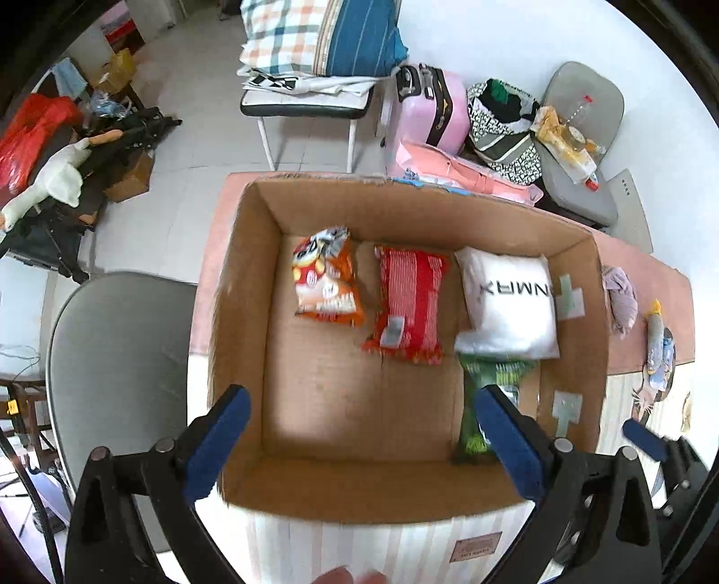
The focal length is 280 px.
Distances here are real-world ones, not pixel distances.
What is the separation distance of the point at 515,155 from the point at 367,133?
715mm

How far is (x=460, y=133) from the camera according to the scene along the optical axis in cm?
68.9

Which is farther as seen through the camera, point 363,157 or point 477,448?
point 363,157

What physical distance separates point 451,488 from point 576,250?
26.9 cm

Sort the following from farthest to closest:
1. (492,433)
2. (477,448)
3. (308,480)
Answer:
(477,448) → (308,480) → (492,433)

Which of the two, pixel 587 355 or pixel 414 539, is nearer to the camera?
pixel 587 355

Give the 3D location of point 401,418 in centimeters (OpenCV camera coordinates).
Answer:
(4.1, 11.5, 26.2)

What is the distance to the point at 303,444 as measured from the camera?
0.25 metres

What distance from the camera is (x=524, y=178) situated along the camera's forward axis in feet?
2.42

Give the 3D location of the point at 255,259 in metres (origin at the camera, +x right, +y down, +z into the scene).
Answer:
(-0.090, -0.038, 0.218)

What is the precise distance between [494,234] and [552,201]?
2.421ft

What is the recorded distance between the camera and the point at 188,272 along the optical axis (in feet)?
3.20

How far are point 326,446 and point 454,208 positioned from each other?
0.25 meters

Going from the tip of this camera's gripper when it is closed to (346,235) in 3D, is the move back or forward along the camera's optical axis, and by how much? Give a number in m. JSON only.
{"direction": "forward", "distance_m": 0.097}

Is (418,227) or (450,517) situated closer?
(450,517)

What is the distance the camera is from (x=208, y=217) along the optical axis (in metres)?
1.02

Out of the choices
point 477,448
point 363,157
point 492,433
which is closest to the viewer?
point 492,433

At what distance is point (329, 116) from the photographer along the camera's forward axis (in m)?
0.71

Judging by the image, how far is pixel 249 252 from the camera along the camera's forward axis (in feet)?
0.67

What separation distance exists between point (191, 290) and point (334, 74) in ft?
2.44

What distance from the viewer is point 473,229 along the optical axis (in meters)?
0.24

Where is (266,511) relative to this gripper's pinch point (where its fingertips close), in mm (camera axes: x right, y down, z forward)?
(-66, 109, 13)

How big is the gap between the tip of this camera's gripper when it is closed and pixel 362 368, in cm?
14.0

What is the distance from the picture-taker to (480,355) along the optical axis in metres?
0.24

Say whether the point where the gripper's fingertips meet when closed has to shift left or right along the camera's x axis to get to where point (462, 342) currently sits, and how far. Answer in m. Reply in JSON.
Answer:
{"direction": "right", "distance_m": 0.094}

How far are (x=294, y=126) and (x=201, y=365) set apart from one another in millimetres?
1276

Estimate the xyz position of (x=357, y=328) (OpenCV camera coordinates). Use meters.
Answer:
(-0.004, 0.023, 0.273)
